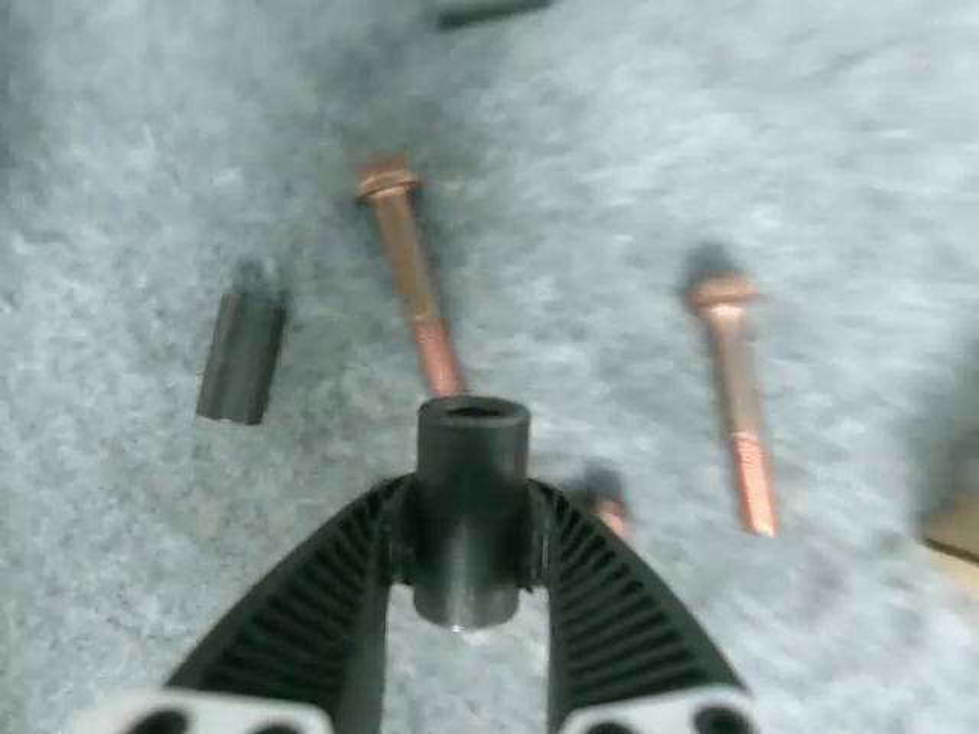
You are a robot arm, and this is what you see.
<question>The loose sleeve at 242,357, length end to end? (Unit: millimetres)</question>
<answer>47 mm</answer>
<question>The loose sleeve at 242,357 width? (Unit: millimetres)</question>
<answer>18 mm</answer>
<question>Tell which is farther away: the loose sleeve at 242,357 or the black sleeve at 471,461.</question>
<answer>the loose sleeve</answer>
